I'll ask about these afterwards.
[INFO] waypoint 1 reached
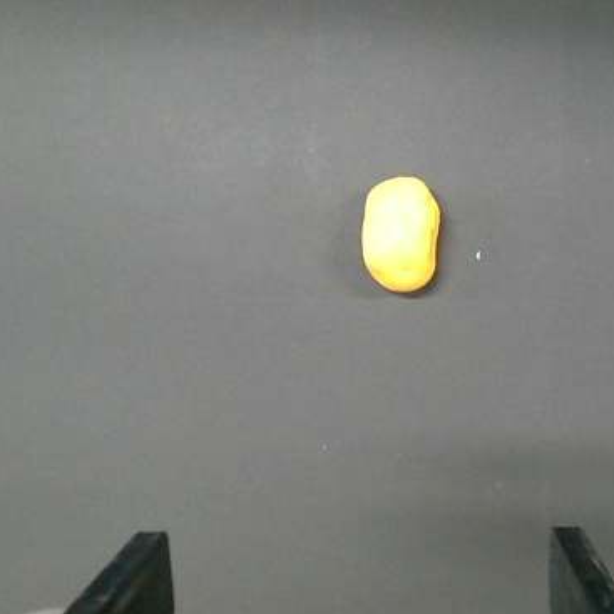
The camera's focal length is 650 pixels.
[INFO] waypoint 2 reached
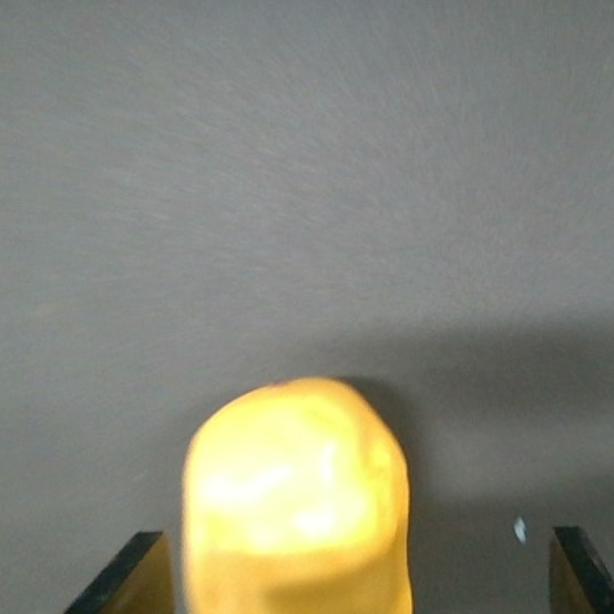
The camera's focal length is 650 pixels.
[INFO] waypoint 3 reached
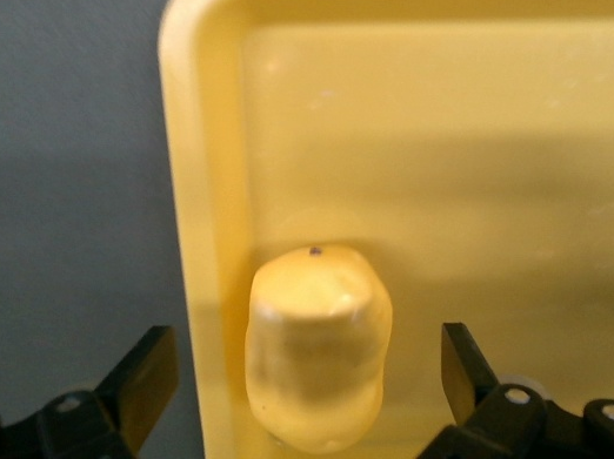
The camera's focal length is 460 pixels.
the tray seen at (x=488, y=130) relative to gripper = 7.8 cm right, 8.2 cm up and 4.9 cm forward
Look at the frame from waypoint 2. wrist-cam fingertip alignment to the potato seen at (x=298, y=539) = 1.5 cm left and 1.1 cm up
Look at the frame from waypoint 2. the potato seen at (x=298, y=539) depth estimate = 15.7 cm
